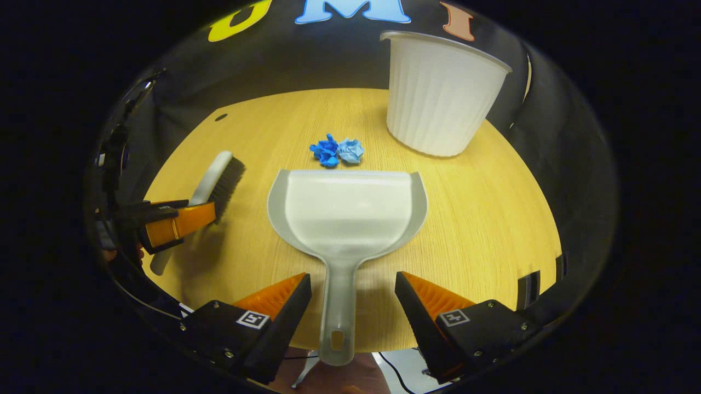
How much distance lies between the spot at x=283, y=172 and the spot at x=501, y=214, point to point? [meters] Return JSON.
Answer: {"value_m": 0.368}
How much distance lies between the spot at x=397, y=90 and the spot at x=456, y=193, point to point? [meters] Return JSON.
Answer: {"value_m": 0.216}
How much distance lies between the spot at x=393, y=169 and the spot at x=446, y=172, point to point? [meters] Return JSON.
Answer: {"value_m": 0.101}
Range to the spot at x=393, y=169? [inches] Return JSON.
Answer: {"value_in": 11.1}
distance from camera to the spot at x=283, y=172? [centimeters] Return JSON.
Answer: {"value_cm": 23.0}
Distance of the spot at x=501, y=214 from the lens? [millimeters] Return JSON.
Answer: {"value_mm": 227}
